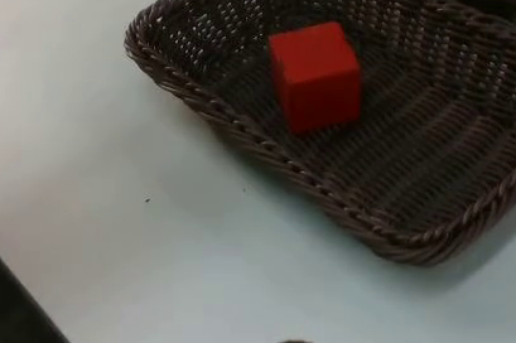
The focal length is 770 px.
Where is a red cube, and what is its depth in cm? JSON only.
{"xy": [316, 68], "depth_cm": 49.9}
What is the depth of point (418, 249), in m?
0.41
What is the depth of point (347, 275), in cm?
46.9
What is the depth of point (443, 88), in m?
0.55
